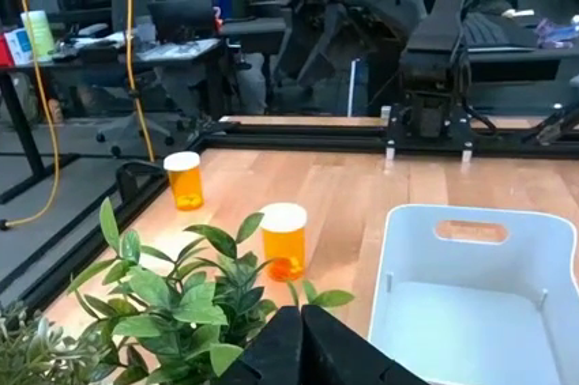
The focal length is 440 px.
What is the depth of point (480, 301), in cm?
36.4
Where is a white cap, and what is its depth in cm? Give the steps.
Position in the image: (183, 161)
Endpoints: (164, 161), (199, 161)
Apparent size = 199 - 164 = 35 px
True size ≈ 4.3 cm
Distance from the camera = focal length · true size / apparent size = 440 · 4.3 / 35 = 54.1 cm
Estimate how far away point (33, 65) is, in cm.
170.6
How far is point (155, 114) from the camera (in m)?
2.552
